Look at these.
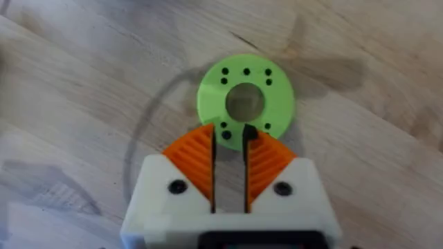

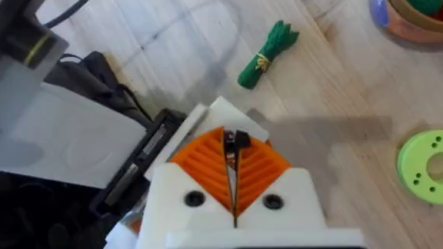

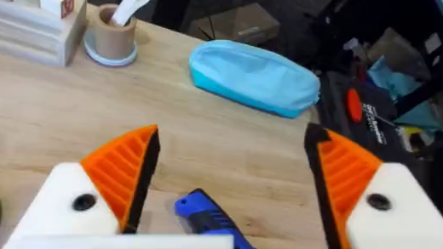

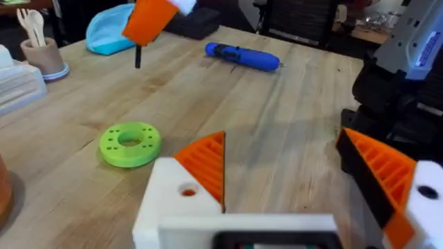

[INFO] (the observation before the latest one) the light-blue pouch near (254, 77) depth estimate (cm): 52.2
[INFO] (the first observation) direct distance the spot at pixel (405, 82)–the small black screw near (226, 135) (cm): 18.0
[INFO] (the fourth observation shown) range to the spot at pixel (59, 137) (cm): 39.4
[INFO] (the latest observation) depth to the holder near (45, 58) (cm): 49.4
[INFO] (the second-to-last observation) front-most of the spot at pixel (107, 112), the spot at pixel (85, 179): spot at pixel (85, 179)
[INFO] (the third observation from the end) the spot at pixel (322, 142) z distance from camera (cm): 37.3
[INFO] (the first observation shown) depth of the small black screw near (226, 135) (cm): 23.5
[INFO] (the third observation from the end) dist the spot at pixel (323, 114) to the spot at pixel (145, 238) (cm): 31.3
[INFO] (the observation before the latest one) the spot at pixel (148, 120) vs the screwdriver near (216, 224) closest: screwdriver near (216, 224)
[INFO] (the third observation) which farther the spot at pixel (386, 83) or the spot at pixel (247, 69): spot at pixel (386, 83)
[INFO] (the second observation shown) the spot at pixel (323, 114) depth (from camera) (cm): 37.3
